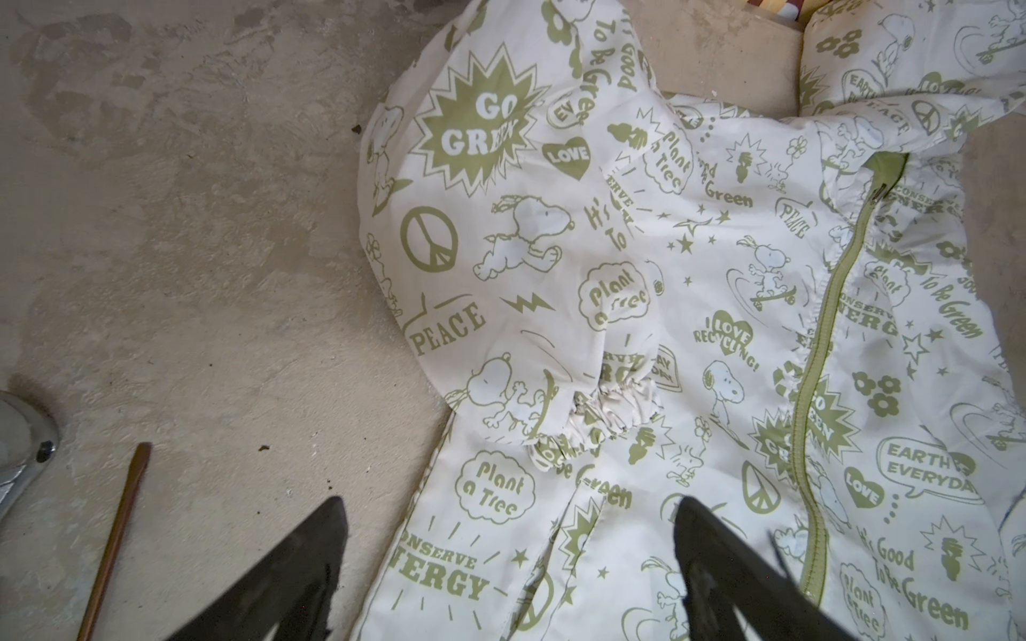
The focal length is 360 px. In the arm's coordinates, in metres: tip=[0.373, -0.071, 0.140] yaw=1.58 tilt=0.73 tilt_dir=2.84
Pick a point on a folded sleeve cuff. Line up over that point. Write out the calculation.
Folded sleeve cuff: pixel (600, 413)
Spot straight below the gripper: (457, 457)
Offset right in the image ≈ 0.075 m
Offset up in the image ≈ 0.022 m
Image right, in the arm's axes = (cos(yaw), sin(yaw)) = (cos(1.58), sin(1.58)) = (-0.009, 1.000)
Image up, in the arm's axes = (-sin(yaw), cos(yaw)) = (-1.000, -0.009)
Move = offset right × image right + offset up × image up = 0.075 × (-0.009, 1.000) + 0.022 × (-1.000, -0.009) = (-0.023, 0.075) m
Goal = tip + move = (0.373, -0.071) + (-0.023, 0.075) = (0.350, 0.004) m
Distance to move = √((-0.023)² + 0.075²) = 0.078 m
Lined up before moving (within 0.02 m)? 0.078 ≥ 0.02, so no
